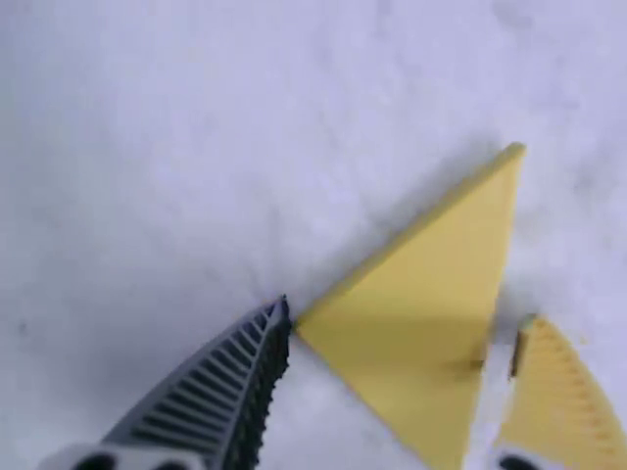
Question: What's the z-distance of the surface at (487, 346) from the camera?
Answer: around 117 millimetres

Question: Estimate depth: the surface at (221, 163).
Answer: around 110 millimetres

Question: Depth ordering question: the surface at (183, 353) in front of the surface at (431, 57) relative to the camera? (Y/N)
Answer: N

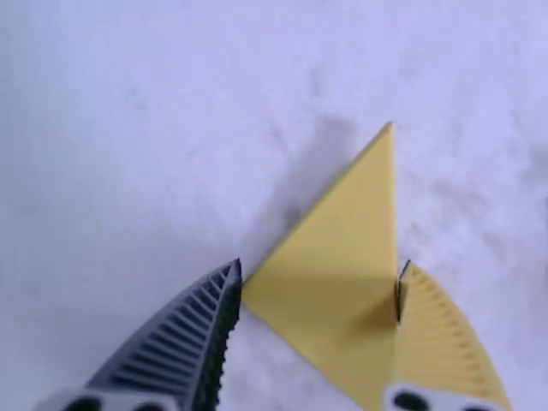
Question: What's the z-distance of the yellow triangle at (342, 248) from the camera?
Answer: around 114 millimetres

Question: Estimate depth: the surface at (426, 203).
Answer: around 125 millimetres

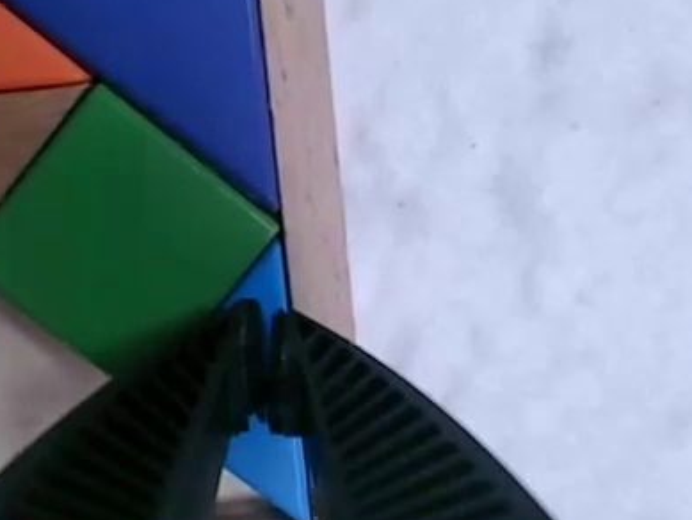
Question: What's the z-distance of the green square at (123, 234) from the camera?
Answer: around 127 millimetres

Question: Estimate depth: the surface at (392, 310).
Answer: around 142 millimetres

